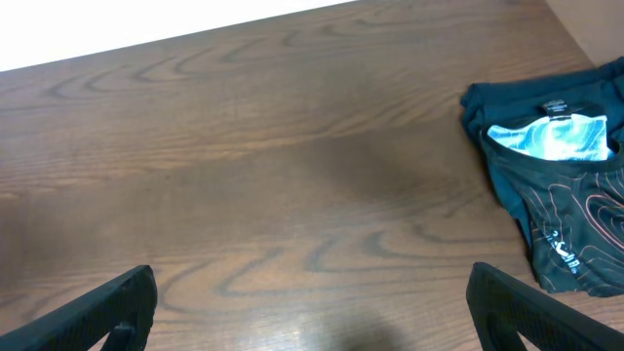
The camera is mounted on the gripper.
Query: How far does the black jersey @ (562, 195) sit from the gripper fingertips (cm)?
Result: 44.5 cm
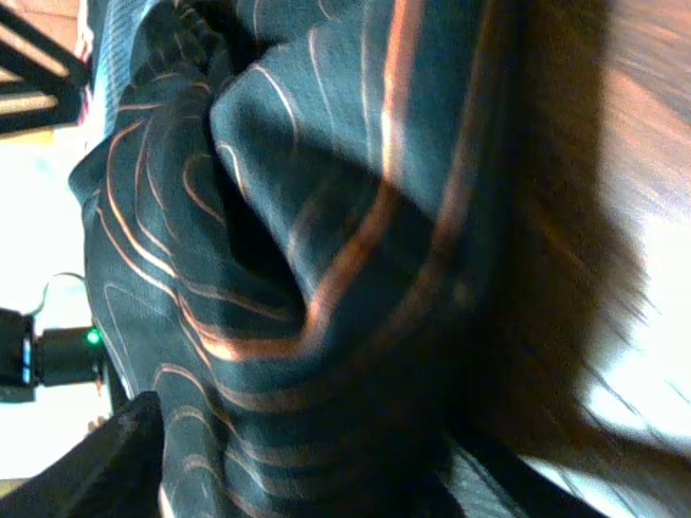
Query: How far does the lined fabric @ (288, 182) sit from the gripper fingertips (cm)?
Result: 5.1 cm
